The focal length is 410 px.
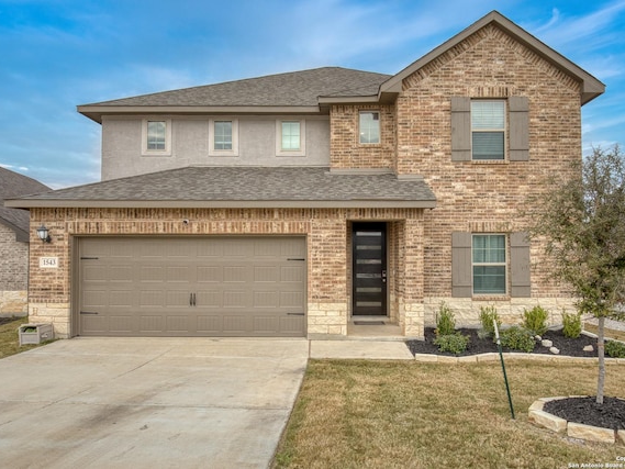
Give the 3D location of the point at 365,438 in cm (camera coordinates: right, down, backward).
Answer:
(57, 221, -449)

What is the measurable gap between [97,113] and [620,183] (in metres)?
12.4

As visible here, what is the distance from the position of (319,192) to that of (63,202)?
572cm

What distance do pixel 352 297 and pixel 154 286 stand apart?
16.7 ft

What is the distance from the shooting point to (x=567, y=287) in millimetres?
10252

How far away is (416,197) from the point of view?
30.0 ft

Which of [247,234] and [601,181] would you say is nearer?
[601,181]

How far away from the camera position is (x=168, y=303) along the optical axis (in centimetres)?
969

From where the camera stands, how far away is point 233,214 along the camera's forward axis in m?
9.44

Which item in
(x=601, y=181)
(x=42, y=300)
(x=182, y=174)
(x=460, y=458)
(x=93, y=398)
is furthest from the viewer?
(x=182, y=174)

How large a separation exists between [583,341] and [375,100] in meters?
7.54

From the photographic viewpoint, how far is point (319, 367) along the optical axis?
287 inches

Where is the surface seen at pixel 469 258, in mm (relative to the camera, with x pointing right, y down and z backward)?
(3822, 587, -10102)

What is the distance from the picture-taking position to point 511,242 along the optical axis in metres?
10.2

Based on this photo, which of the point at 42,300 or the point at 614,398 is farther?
the point at 42,300

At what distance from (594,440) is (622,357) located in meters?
4.79

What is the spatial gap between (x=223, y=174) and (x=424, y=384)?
763 cm

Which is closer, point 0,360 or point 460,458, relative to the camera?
point 460,458

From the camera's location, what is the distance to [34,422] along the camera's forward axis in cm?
492

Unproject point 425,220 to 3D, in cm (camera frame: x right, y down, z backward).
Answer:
(277, -35, -1015)

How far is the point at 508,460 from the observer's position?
4.01 meters

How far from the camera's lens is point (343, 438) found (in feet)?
14.7

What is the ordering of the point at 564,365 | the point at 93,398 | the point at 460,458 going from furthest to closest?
the point at 564,365 → the point at 93,398 → the point at 460,458
